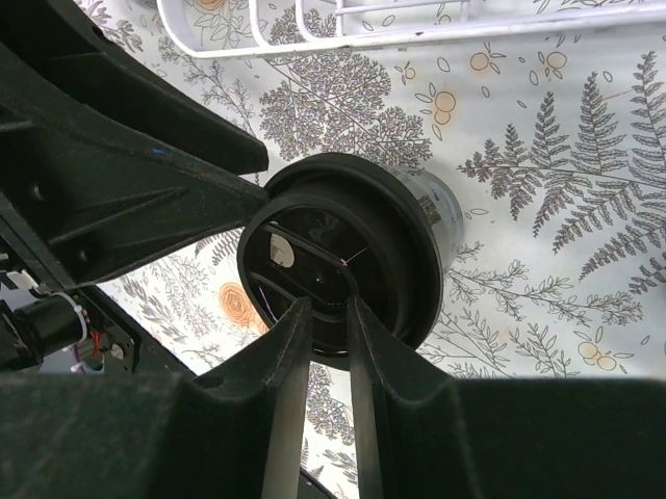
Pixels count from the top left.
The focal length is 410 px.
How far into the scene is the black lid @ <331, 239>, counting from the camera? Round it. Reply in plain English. Around 15 cm.
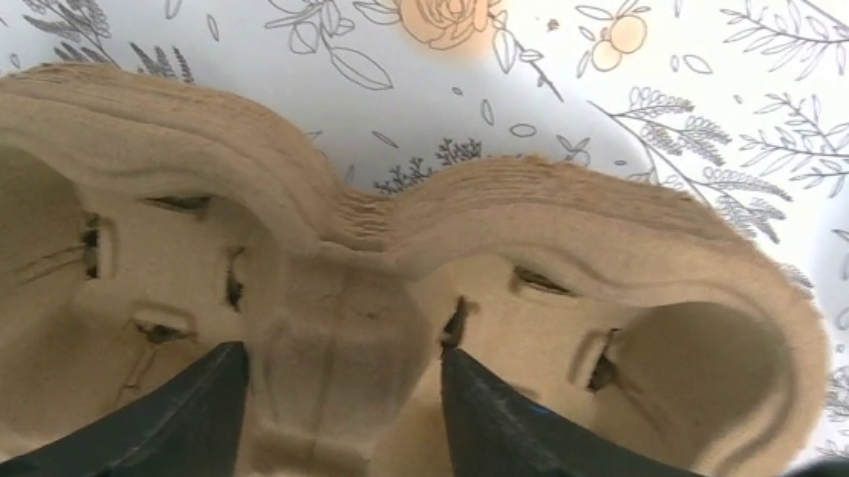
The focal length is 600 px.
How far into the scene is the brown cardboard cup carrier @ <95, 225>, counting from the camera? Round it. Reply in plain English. Around 17 cm.
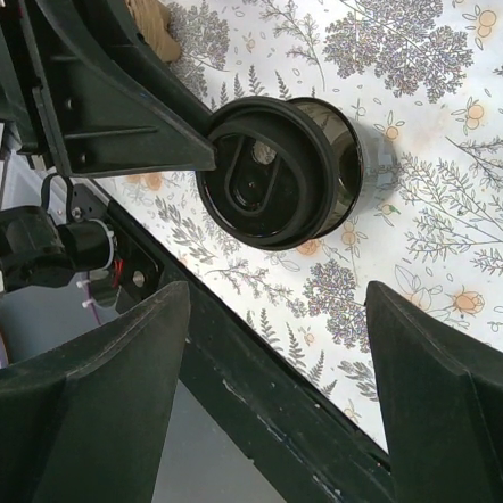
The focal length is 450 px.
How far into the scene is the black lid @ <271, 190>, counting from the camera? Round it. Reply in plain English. Around 24 cm.
